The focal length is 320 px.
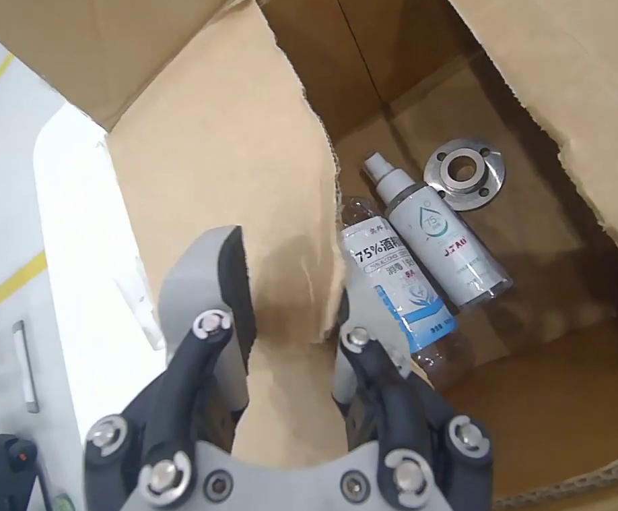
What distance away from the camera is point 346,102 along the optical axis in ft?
0.809

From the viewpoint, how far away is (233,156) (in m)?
0.146

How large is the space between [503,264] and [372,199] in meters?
0.110

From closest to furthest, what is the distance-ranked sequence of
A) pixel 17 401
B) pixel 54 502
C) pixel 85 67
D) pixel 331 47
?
pixel 85 67 → pixel 331 47 → pixel 54 502 → pixel 17 401

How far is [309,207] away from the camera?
125 mm

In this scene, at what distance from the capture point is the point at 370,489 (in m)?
0.057

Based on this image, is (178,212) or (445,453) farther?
(178,212)

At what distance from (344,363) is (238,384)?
3.0cm

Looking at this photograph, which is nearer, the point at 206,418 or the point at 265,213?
the point at 206,418

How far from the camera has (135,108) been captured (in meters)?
0.179

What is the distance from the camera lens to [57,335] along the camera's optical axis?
1.436 metres

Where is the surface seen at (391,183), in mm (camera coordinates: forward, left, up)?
(243, -61, 54)

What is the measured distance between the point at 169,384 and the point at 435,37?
0.829 feet

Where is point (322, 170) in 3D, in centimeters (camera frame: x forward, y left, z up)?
(12.4, -0.5, 3.3)

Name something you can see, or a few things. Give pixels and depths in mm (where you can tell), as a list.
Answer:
- spray bottle (443, 237)
- round metal flange (463, 171): 248 mm
- blue-labelled clear bottle (388, 284)

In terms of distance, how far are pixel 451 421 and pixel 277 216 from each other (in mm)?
93

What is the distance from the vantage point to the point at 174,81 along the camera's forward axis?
0.542 feet

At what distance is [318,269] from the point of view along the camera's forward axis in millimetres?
112
